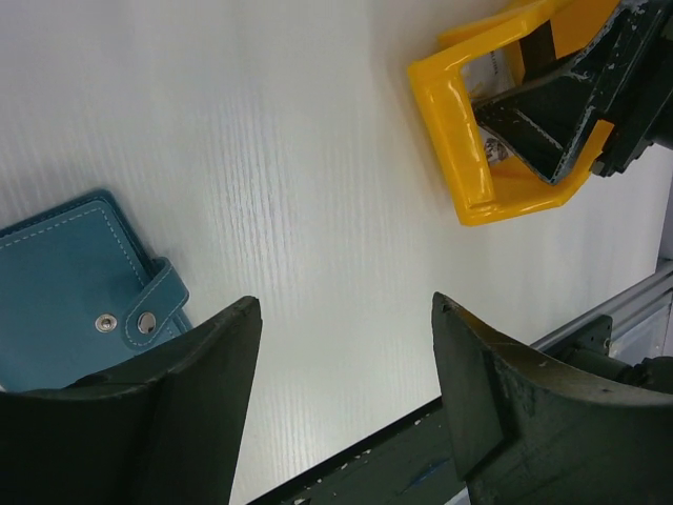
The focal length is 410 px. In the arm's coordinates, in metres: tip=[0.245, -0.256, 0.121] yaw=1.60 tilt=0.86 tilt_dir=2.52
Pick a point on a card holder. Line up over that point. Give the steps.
Card holder: at (87, 302)
Spot straight below the gripper: (239, 253)
Offset right in the image ~ -0.077 m
Offset up in the image ~ -0.009 m
Image right, in the arm's axes = (cos(yaw), sin(yaw)) = (cos(1.60), sin(1.60)) = (-0.029, 1.000)
Image up, in the arm's axes = (-sin(yaw), cos(yaw)) = (-1.000, -0.029)
Move = offset right * image right + offset up * image up = -0.077 * (-0.029, 1.000) + (-0.009) * (-1.000, -0.029) = (0.011, -0.077) m
Target = tip + move = (0.245, -0.256) + (0.011, -0.077) = (0.256, -0.333) m
Distance to move = sqrt(0.011**2 + (-0.077)**2) = 0.078 m
Lined up before moving (within 0.02 m)? 0.078 >= 0.02, so no
